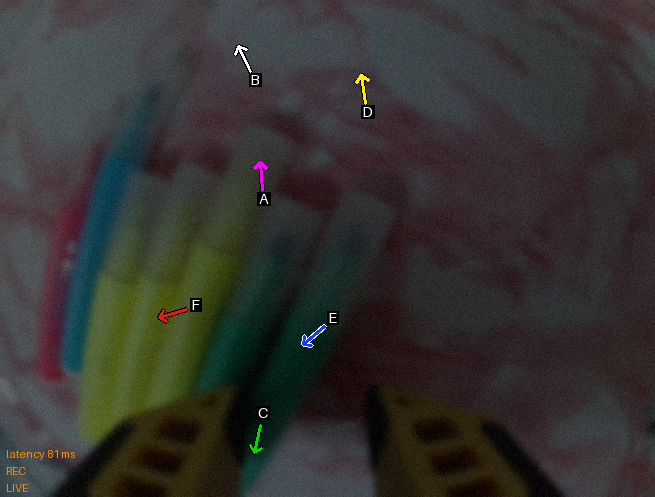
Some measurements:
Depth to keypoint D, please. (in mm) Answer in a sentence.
It's roughly 92 millimetres from the lens.

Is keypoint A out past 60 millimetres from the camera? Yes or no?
Yes.

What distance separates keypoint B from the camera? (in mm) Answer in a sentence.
The camera is 98 millimetres from keypoint B.

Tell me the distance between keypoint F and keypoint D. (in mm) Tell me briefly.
~95 millimetres

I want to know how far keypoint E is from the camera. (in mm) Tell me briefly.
Around 88 millimetres.

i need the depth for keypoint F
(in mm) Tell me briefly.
Somewhere near 97 millimetres.

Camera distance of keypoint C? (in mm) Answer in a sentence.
That's 93 millimetres.

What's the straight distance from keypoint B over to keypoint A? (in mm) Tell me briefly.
About 44 millimetres apart.

